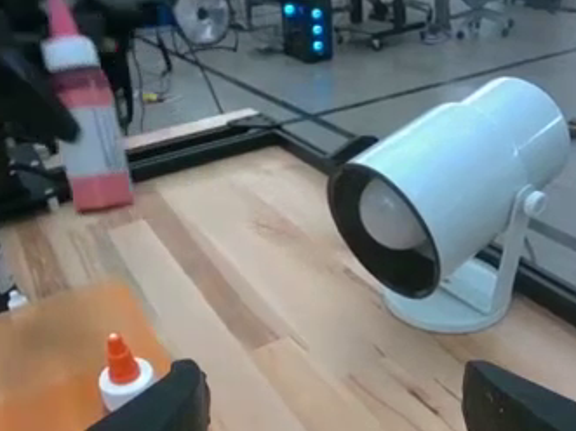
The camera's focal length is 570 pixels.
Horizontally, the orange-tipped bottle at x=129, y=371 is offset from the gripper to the left.
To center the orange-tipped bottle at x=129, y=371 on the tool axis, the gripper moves 0.08 meters to the left and 0.06 meters down.
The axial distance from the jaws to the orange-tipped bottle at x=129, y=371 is 0.12 meters.
